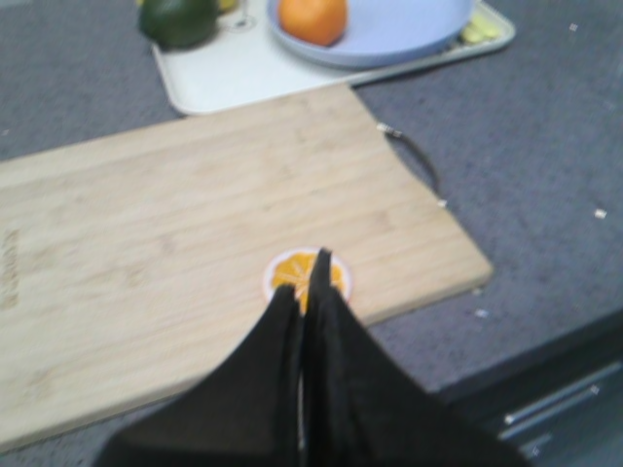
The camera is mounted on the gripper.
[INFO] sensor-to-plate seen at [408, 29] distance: 55.5 centimetres.
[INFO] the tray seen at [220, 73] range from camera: 50.5 centimetres.
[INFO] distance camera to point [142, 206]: 36.2 centimetres.
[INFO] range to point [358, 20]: 57.4 centimetres.
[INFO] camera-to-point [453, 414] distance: 6.7 centimetres.
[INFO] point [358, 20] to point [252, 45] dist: 13.3 centimetres.
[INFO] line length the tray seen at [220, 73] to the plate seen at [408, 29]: 22.3 centimetres.
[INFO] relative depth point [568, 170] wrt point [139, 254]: 6.2 centimetres.
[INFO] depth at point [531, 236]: 35.1 centimetres.
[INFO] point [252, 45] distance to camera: 54.3 centimetres.
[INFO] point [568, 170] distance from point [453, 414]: 38.4 centimetres.
